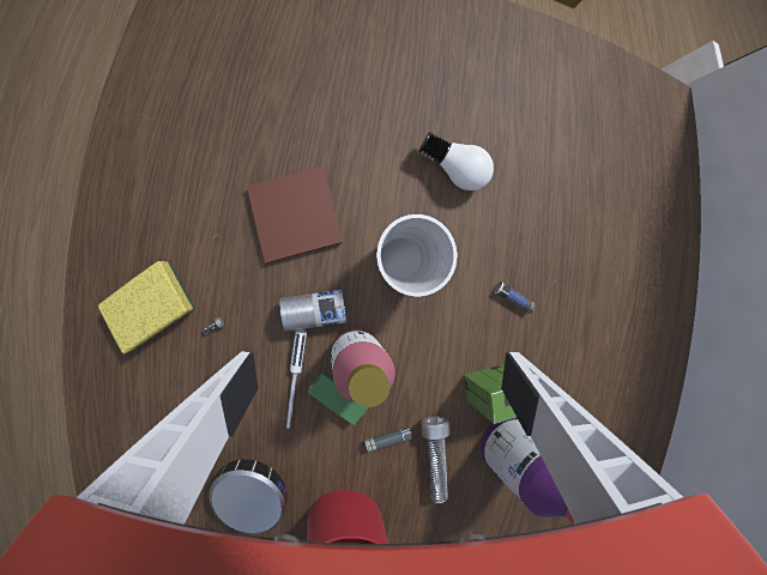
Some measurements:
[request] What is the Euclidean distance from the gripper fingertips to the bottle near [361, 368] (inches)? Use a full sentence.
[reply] The distance from the fingertips to the bottle near [361, 368] is 4.8 inches.
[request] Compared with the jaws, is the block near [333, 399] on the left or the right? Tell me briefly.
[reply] Measured against the claw, the block near [333, 399] lies left.
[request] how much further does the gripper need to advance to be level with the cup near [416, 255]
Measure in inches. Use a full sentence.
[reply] The axial distance from the jaws to the cup near [416, 255] is 10.1 inches.
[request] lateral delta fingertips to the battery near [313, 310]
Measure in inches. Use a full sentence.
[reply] The left/right displacement of the battery near [313, 310] relative to the tool tip is 2.5 inches to the left.
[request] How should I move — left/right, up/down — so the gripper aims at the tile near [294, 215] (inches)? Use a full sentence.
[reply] Along its own axes, the gripper should go toward the tile near [294, 215] by 3.4 inches to the left and 1.8 inches up.
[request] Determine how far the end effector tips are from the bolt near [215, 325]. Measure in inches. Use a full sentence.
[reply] Measured at the fingertips, my distance to the bolt near [215, 325] is 10.8 inches.
